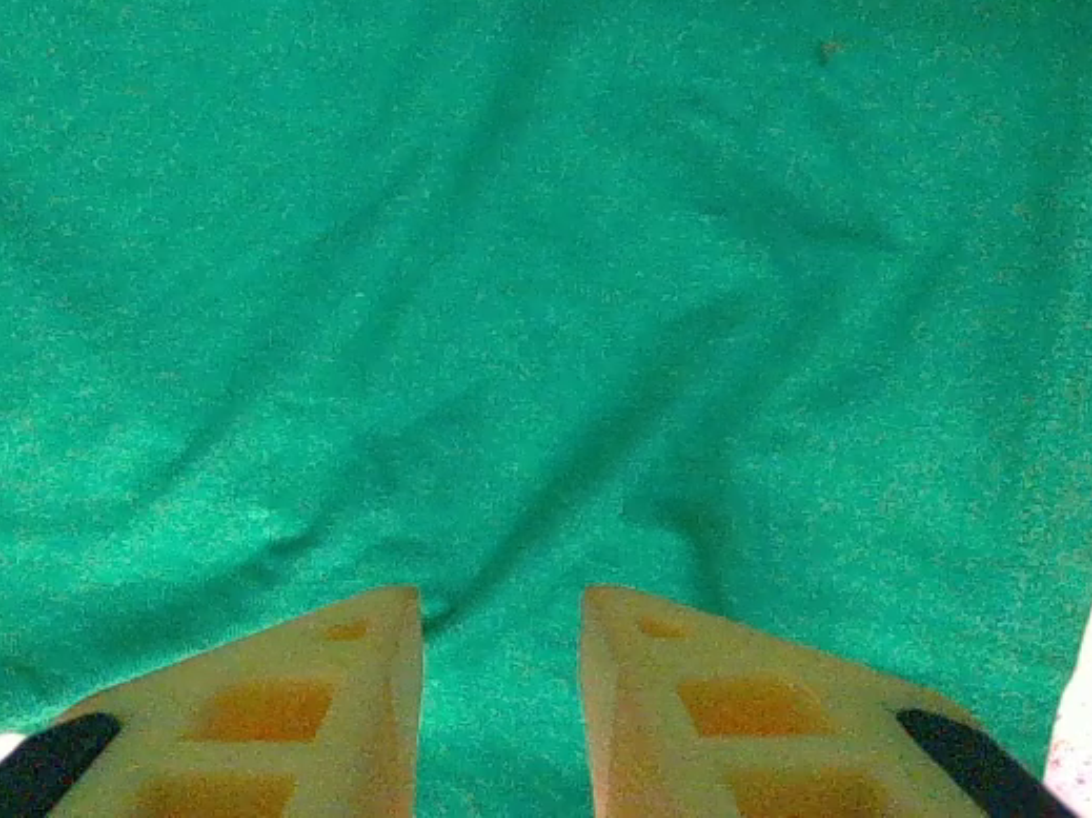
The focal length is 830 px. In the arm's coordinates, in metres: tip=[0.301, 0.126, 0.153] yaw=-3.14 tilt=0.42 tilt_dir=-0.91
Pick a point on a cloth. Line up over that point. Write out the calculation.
Cloth: at (445, 188)
Spot straight below the gripper: (629, 383)
Error right in the image ≈ -0.052 m
Error up in the image ≈ 0.054 m
Image right, in the arm's axes = (cos(yaw), sin(yaw)) = (cos(-3.14), sin(-3.14)) = (-1.000, -0.002)
Image up, in the arm's axes = (-sin(yaw), cos(yaw)) = (0.002, -1.000)
Move = error right * image right + error up * image up = -0.052 * (-1.000, -0.002) + 0.054 * (0.002, -1.000) = (0.052, -0.054) m
Target = tip + move = (0.301, 0.126) + (0.052, -0.054) = (0.353, 0.072) m
Distance to move = sqrt(0.052^2 + (-0.054)^2) = 0.075 m
Already lined up (within 0.02 m)? 0.075 >= 0.02, so no
